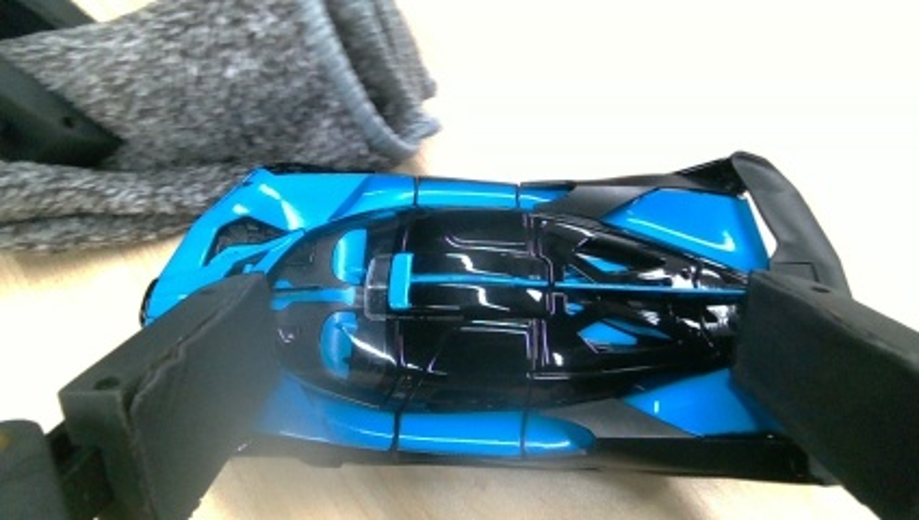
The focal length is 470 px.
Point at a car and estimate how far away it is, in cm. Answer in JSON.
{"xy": [506, 315], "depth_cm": 9.2}
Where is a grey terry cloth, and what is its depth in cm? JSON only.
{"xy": [230, 85], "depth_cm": 11.3}
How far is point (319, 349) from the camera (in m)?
0.09
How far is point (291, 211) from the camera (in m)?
0.11
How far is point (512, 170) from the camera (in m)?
0.15
